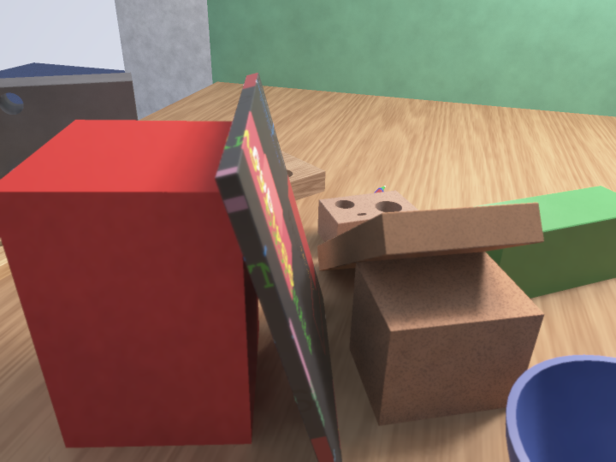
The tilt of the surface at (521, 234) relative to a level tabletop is 55°.
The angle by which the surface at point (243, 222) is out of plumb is 0°.
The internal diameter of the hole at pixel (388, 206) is 2.7 cm.
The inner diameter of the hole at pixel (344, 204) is 2.0 cm.
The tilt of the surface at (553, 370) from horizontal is 82°.
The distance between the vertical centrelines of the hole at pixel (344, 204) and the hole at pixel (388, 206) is 4.3 cm.
